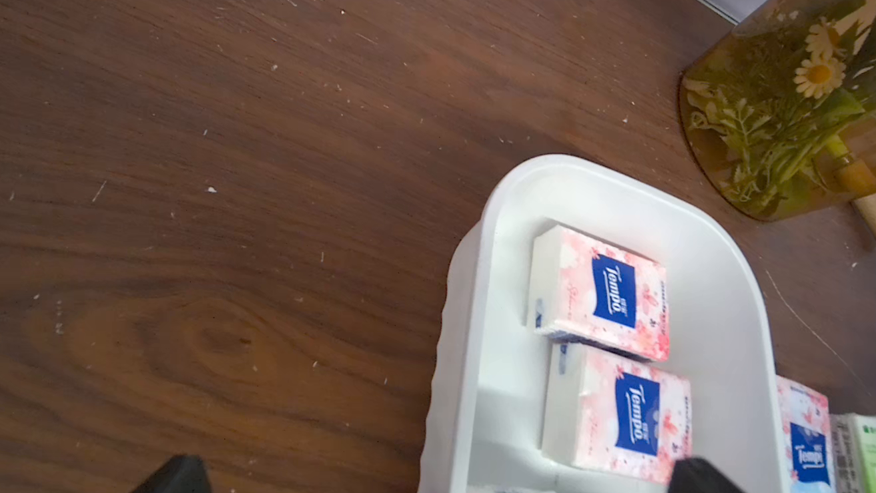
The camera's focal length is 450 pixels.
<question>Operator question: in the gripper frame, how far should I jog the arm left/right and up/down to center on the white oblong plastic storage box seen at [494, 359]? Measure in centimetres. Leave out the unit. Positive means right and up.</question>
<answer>(+2.4, -8.0)</answer>
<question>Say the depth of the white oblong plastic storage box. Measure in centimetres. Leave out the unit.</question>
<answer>23.2</answer>
